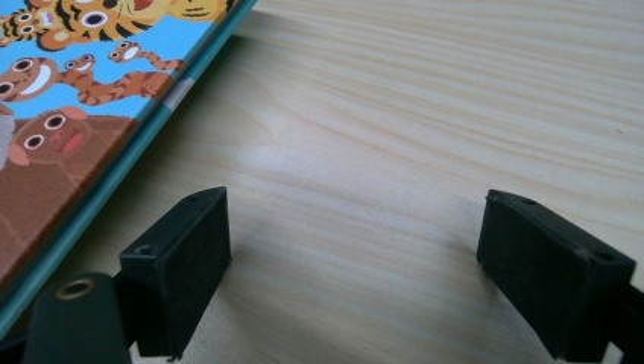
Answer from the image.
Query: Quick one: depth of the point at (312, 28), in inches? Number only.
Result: 6.2
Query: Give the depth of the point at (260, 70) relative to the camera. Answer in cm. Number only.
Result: 14.3
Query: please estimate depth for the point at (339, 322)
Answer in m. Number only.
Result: 0.092
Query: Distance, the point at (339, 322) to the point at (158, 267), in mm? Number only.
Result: 54
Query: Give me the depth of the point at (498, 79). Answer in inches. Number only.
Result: 5.5
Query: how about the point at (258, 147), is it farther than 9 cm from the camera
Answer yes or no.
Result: yes
